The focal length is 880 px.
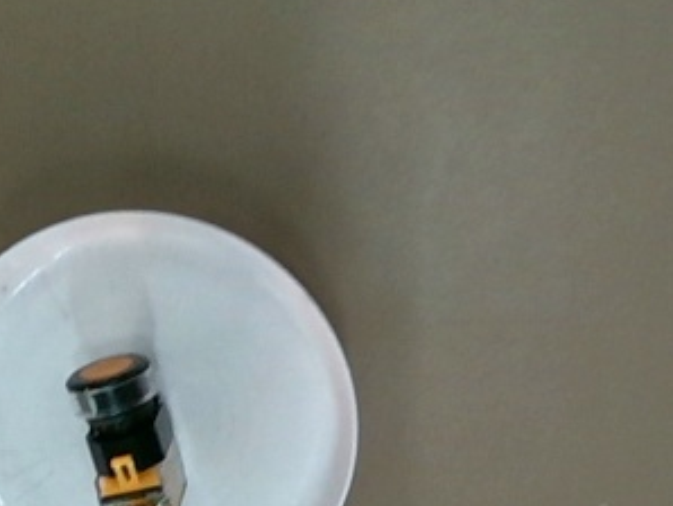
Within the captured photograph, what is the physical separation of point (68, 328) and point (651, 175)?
262 millimetres

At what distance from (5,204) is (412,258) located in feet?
0.580

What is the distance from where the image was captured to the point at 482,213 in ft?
1.245

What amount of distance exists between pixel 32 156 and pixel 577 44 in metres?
0.237

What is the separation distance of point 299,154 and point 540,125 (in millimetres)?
104

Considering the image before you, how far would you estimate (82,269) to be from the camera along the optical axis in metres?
0.379

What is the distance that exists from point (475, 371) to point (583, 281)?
6.2 cm

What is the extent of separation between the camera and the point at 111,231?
1.221 ft

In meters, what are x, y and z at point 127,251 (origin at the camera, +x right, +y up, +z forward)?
(-0.089, 0.000, 0.377)

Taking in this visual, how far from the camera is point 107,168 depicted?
38.0cm

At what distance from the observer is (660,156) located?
37.6cm

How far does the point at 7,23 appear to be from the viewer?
375 millimetres

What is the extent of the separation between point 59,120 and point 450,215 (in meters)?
0.172

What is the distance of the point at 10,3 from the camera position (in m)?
0.375

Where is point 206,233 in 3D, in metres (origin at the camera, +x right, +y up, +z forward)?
(-0.054, 0.008, 0.367)

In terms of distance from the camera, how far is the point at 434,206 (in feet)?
1.246

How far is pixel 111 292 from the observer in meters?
0.380

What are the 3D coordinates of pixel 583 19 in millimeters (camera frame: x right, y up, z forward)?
(105, 99, 372)
